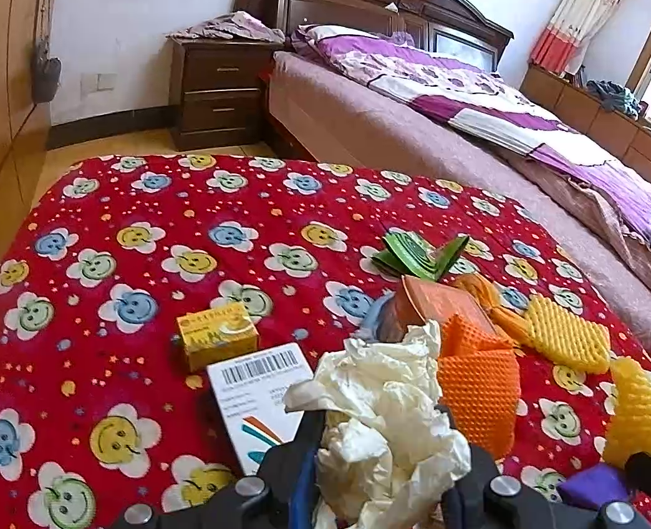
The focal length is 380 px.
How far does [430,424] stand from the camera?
0.086m

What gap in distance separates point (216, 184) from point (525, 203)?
27.84 inches

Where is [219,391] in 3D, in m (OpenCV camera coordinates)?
(-0.050, 0.056, 0.164)

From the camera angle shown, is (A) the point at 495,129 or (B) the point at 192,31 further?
(B) the point at 192,31

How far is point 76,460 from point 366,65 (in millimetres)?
1585

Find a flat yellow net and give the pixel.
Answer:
(569, 334)

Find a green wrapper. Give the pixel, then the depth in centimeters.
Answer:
[419,259], 30.2 centimeters

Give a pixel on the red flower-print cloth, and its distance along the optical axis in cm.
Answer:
[77,309], 20.6 cm

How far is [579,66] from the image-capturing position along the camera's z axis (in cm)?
254.2

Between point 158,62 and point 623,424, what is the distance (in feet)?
6.739

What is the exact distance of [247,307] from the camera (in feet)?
0.771

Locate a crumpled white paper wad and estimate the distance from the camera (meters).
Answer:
[388, 440], 0.089 meters

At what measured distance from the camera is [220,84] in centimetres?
152.2

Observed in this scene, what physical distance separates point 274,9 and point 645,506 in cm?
210.1

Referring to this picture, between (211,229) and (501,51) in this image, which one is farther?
(501,51)

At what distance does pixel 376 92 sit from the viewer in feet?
4.223

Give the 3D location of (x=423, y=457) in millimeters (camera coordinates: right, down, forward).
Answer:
(23, 47, 83)

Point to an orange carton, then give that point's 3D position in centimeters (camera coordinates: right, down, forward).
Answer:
(438, 303), at (6.0, 2.0, 19.6)

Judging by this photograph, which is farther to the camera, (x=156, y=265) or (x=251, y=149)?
(x=251, y=149)

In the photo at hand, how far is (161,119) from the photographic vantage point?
1.751 metres

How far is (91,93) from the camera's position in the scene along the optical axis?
147.7 centimetres

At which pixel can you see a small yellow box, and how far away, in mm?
(217,334), 194 mm

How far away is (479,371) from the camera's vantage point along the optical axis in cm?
15.5
